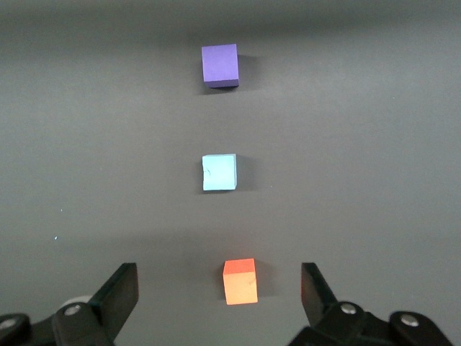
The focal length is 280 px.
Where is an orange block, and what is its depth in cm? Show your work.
Pixel: (239, 274)
Edge pixels: (224, 283), (255, 280)
Size in pixels = sqrt((255 - 224)**2 + (283 - 280)**2) = 31 px
Physical size ~ 6.1 cm
Distance from the camera = focal length * physical size / size in pixels = 280 * 6.1 / 31 = 55.1 cm
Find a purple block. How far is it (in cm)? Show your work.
Pixel: (220, 61)
Edge pixels: (203, 67), (237, 65)
Size in pixels = sqrt((237 - 203)**2 + (67 - 65)**2) = 34 px
Physical size ~ 5.8 cm
Distance from the camera = focal length * physical size / size in pixels = 280 * 5.8 / 34 = 47.8 cm
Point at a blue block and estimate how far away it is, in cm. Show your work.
Pixel: (220, 167)
Edge pixels: (219, 154), (219, 189)
Size in pixels = 189 - 154 = 35 px
Physical size ~ 6.7 cm
Distance from the camera = focal length * physical size / size in pixels = 280 * 6.7 / 35 = 53.6 cm
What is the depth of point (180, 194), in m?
0.57
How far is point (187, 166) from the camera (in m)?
0.57
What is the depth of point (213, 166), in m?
0.53
